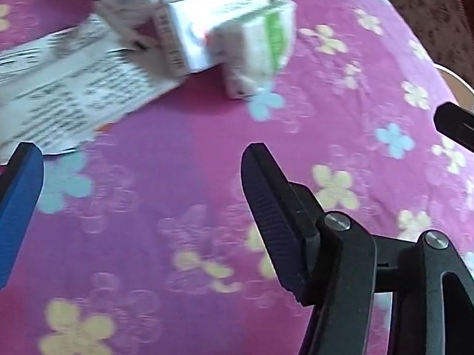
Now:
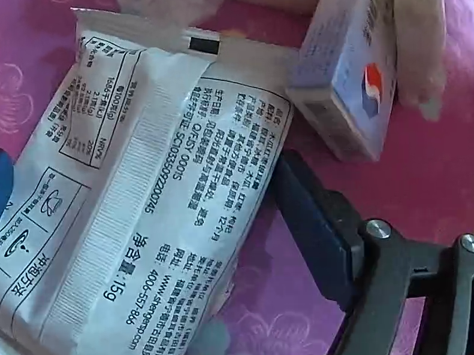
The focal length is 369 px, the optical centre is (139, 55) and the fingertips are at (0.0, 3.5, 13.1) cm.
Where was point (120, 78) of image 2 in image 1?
[94, 34]
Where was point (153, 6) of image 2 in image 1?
[116, 13]
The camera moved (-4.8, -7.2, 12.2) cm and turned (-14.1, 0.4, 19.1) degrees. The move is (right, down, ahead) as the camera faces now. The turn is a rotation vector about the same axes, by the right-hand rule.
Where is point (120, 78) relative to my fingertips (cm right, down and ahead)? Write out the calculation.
Same point in image 1: (94, 34)
Lens distortion: small
Without the rotation = (94, 34) rotated by (14.1, -0.4, -19.1) degrees = (70, -41)
Parallax in y = -41 − 78 = -119 px
Pixels from centre = -41 − 55 = -96 px
Depth = (focal length × move down − pixels from centre × move ahead) ÷ parallax = (369 × (-7.2) − (-96) × 12.2) ÷ (-119) = (-2656.8 − (-1171.2)) ÷ (-119) = -1485.6 ÷ (-119) = 12.5 cm
Right of the camera = (x − centre x) × depth ÷ focal length = (120 − 139) × 12.5 ÷ 369 = -0.6 cm
Down from the camera = (y − centre y) × depth ÷ focal length = (78 − 55) × 12.5 ÷ 369 = 0.8 cm
Offset = (right, down, depth) − fingertips = (-0.6, 0.8, 12.5) − (0.0, 3.5, 13.1) = (-0.6, -2.7, -0.6) cm
If I closed now, would that point be between the fingertips? no
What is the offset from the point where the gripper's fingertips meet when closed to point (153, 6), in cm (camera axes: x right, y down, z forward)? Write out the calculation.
Same point in image 1: (116, 13)
Lens distortion: small
Without the rotation = (116, 13) rotated by (14.1, -0.4, -19.1) degrees = (83, -71)
Parallax in y = -71 − 6 = -77 px
Pixels from centre = -71 − 55 = -126 px
Depth = (focal length × move down − pixels from centre × move ahead) ÷ parallax = (369 × (-7.2) − (-126) × 12.2) ÷ (-77) = (-2656.8 − (-1537.2)) ÷ (-77) = -1119.6 ÷ (-77) = 14.5 cm
Right of the camera = (x − centre x) × depth ÷ focal length = (153 − 139) × 14.5 ÷ 369 = 0.6 cm
Down from the camera = (y − centre y) × depth ÷ focal length = (6 − 55) × 14.5 ÷ 369 = -1.9 cm
Offset = (right, down, depth) − fingertips = (0.6, -1.9, 14.5) − (0.0, 3.5, 13.1) = (0.6, -5.4, 1.4) cm
If I closed now, would that point be between the fingertips? no
